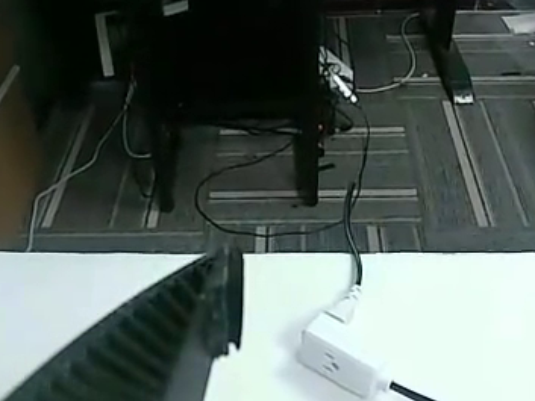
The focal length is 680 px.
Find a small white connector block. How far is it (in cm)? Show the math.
Pixel: (332, 350)
Edges: (305, 331), (386, 385)
Span in pixels = sqrt((386 - 305)^2 + (385 - 331)^2) = 97 px
Real span: about 5.3 cm
Distance = focal length * real span / span in pixels = 680 * 5.3 / 97 = 37.2 cm
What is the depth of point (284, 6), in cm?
158.6
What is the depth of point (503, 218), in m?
1.415
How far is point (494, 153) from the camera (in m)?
1.568
